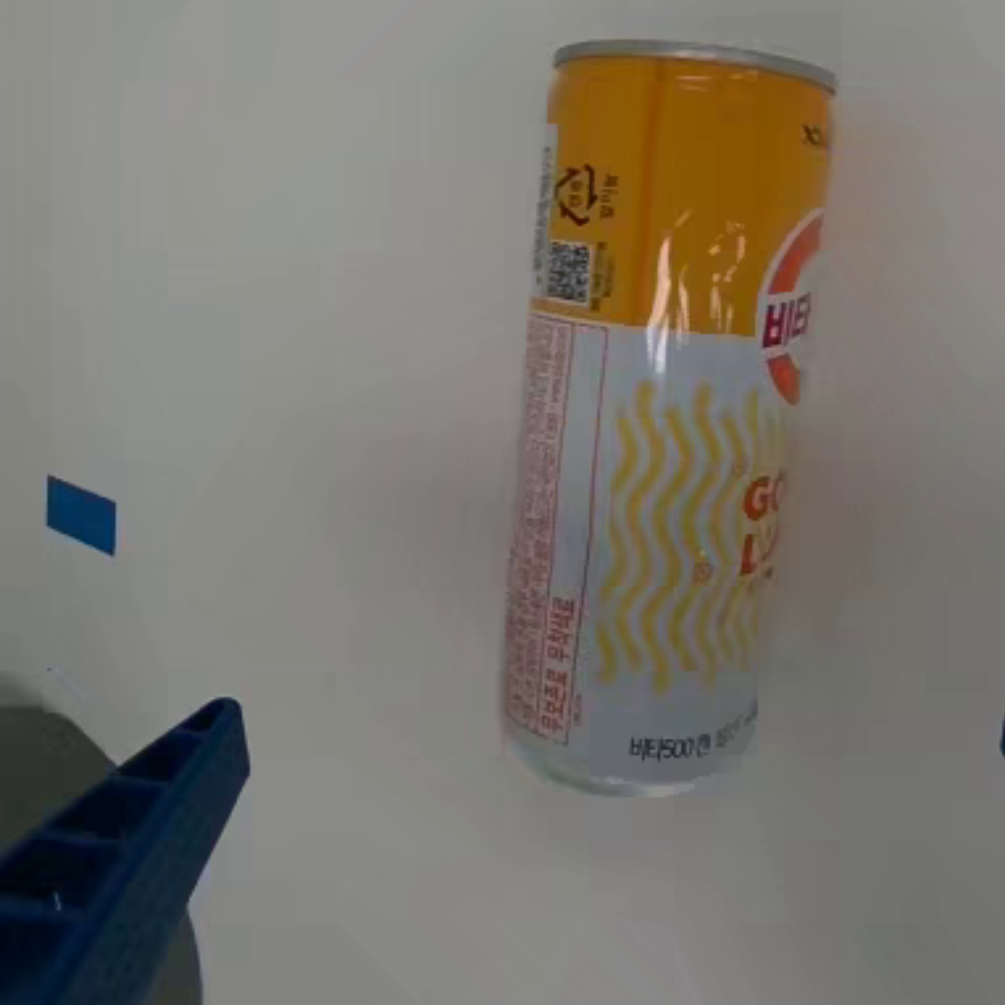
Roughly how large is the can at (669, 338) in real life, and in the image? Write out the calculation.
Physical size ≈ 12.9 cm
Edge pixels: (623, 792), (699, 46)
Size in pixels = √((699 − 623)² + (792 − 46)²) = 750 px
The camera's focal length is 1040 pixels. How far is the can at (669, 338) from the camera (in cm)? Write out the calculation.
Depth = focal length × physical size ÷ size in pixels = 1040 × 12.9 ÷ 750 = 17.9 cm
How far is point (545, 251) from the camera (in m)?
0.183
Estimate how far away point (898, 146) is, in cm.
19.7
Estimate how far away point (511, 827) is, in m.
0.263
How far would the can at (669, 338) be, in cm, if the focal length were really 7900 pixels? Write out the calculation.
Depth = focal length × physical size ÷ size in pixels = 7900 × 12.9 ÷ 750 = 135.9 cm
